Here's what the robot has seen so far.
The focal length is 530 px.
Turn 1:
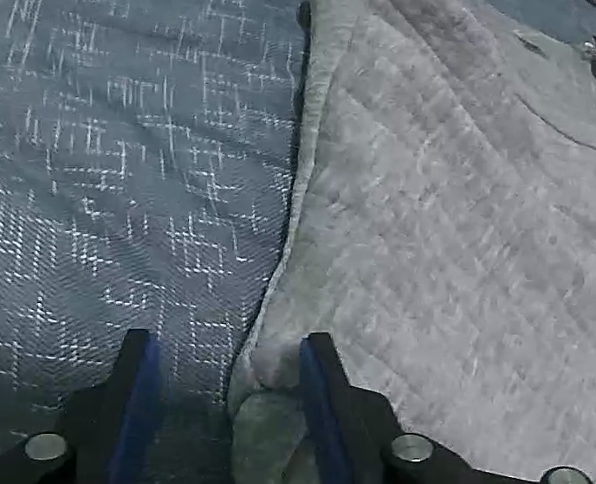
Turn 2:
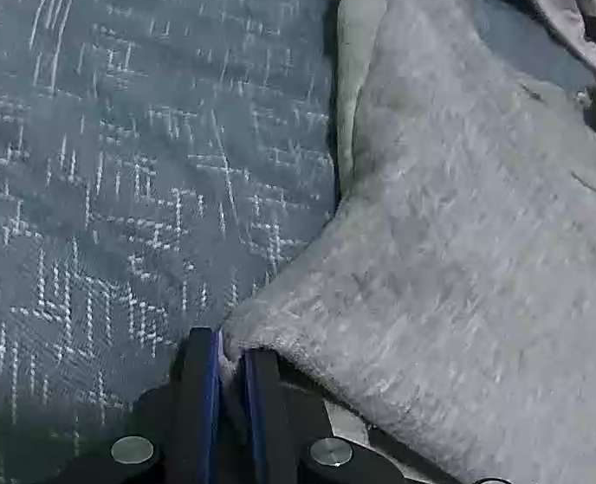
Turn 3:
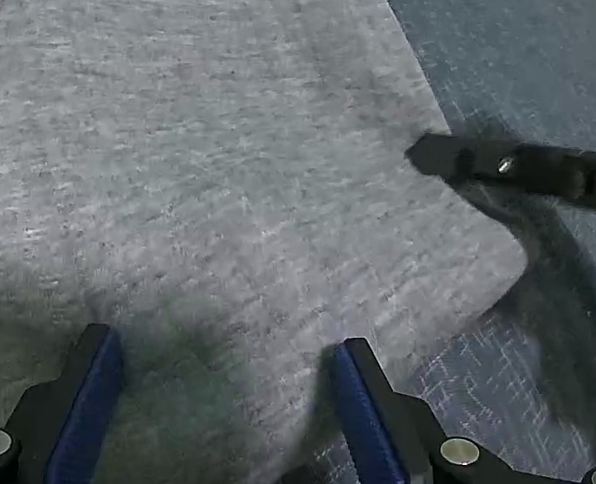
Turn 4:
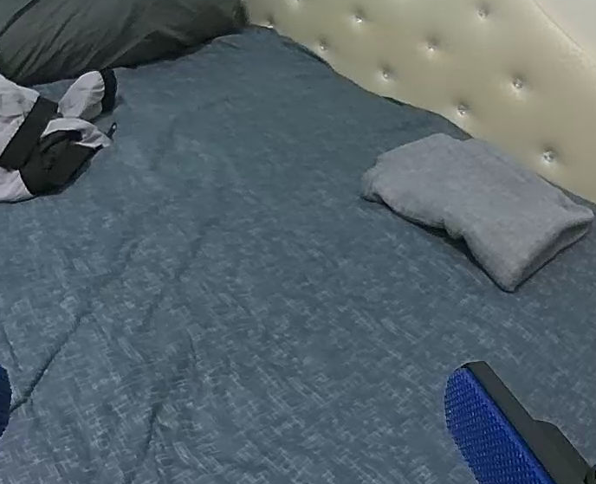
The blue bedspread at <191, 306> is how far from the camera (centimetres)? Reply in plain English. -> Approximately 59.6 cm.
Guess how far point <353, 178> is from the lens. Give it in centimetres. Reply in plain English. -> It's roughly 83.9 cm from the lens.
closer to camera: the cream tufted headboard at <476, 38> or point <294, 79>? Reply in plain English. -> Going with the cream tufted headboard at <476, 38>.
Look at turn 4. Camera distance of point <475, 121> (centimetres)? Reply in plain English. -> Somewhere near 95.5 cm.
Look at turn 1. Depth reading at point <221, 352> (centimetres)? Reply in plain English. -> Roughly 14.1 cm from the viewpoint.
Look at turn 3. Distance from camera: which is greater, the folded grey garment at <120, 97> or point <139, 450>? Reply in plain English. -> The folded grey garment at <120, 97>, it's more distant.
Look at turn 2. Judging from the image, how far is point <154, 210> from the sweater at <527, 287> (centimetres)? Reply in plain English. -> Straight line: 12.8 cm.
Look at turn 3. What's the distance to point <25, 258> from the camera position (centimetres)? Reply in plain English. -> It's about 12.1 cm away.
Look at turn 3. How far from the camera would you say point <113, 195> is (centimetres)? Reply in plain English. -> Looks like 13.9 cm.
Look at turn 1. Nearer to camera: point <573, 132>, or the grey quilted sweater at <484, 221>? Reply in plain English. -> The grey quilted sweater at <484, 221> is in front.
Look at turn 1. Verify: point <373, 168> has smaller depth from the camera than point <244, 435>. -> no
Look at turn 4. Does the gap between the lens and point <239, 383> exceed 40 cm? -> yes
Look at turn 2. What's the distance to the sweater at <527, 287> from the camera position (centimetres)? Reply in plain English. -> That's 17.4 cm.
